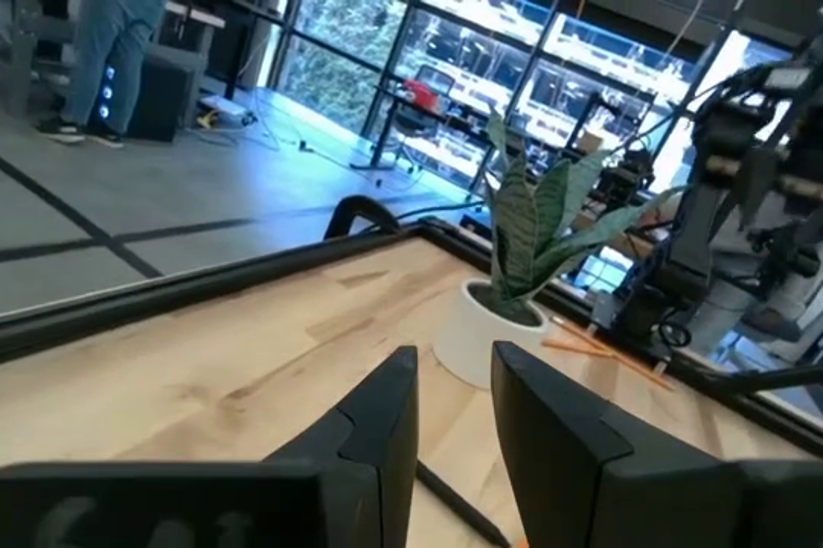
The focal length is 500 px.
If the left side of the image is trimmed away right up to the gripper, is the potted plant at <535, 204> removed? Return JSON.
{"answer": "no"}

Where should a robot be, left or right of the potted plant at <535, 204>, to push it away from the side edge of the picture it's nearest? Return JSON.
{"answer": "right"}

